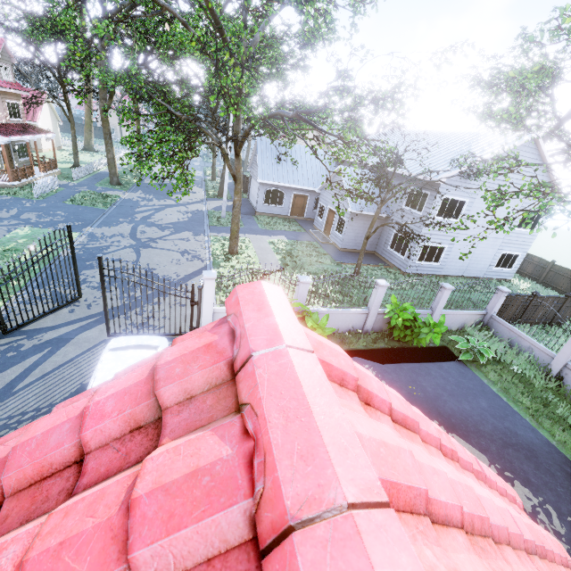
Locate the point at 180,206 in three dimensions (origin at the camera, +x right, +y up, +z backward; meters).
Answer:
(-9.32, 7.02, -25.38)

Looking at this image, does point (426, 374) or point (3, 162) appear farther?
point (3, 162)

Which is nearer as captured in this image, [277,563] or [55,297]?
[277,563]

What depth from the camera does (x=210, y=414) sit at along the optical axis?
110 cm

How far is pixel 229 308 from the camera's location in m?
1.51

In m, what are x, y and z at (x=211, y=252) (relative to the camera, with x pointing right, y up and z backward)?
(-4.48, 1.98, -17.39)

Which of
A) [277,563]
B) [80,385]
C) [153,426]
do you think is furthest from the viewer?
[80,385]

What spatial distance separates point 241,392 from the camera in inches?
41.4

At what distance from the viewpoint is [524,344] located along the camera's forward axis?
12.3m

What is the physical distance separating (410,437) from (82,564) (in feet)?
5.36

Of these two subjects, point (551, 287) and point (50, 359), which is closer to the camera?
point (50, 359)

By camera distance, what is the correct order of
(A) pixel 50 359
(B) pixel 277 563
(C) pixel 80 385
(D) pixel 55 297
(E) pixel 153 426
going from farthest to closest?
(D) pixel 55 297, (A) pixel 50 359, (C) pixel 80 385, (E) pixel 153 426, (B) pixel 277 563

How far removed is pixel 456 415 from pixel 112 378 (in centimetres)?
1059

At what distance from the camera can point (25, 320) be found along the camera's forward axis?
920 cm

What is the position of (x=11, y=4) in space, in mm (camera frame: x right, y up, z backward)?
(-20075, 20532, -20891)

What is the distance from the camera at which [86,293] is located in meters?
11.4

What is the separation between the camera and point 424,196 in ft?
58.0

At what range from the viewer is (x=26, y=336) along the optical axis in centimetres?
884

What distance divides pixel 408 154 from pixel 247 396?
23.9 metres

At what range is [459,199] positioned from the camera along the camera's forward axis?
17312 millimetres

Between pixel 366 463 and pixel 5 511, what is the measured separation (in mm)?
1467

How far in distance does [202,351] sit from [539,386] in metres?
14.3

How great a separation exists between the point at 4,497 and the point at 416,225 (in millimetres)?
19992
